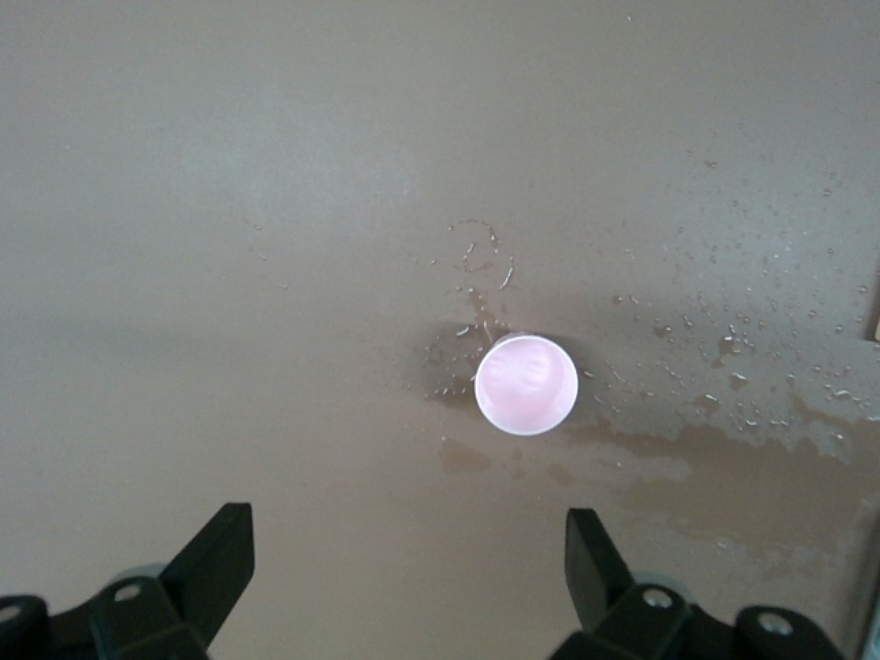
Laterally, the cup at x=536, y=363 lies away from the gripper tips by 8.9 cm right.
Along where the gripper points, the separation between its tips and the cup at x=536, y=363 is 29.7 cm.
